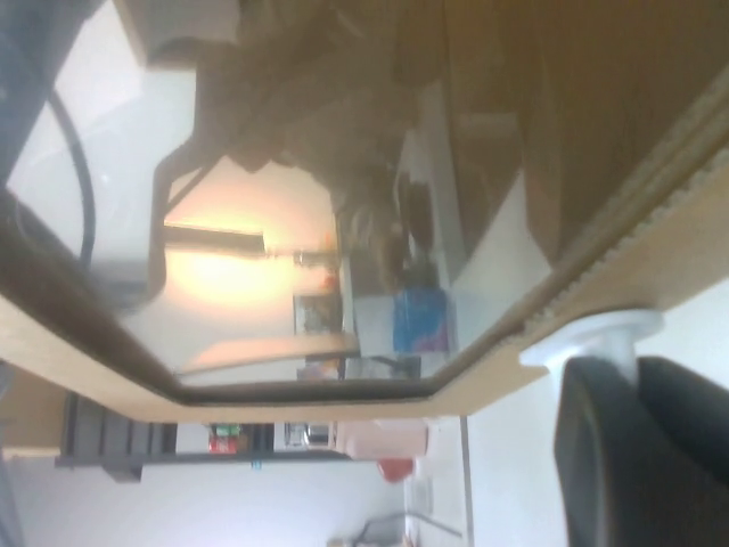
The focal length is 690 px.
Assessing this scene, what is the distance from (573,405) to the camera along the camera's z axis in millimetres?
112

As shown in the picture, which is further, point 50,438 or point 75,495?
point 75,495

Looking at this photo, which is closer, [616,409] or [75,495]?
[616,409]

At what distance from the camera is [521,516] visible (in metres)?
0.666

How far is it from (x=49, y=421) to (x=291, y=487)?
1.380 metres

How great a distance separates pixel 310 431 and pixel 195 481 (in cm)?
193.4

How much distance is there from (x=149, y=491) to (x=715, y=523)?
3.154m

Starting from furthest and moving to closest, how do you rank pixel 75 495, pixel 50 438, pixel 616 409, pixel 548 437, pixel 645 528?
pixel 75 495, pixel 50 438, pixel 548 437, pixel 616 409, pixel 645 528

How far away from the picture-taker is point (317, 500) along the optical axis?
2.984 metres

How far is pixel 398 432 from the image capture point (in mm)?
1217

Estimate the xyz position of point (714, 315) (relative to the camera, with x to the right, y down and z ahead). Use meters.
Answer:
(0.195, 0.018, 0.376)

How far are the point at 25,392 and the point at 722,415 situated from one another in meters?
1.965

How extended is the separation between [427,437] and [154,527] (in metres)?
2.110

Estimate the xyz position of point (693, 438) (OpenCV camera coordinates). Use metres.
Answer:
(0.042, 0.019, 0.086)

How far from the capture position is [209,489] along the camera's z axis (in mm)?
2970

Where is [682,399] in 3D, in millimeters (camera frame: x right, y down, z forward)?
(46, 17, 97)

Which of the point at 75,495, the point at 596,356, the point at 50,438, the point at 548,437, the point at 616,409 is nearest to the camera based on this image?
the point at 616,409

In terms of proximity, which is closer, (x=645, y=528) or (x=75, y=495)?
(x=645, y=528)

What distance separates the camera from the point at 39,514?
2.929 m

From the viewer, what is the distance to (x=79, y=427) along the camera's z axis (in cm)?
191.6

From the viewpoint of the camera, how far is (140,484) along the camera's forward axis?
2.958 metres

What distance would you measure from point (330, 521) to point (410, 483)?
1.646 meters

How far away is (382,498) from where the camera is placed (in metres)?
2.973
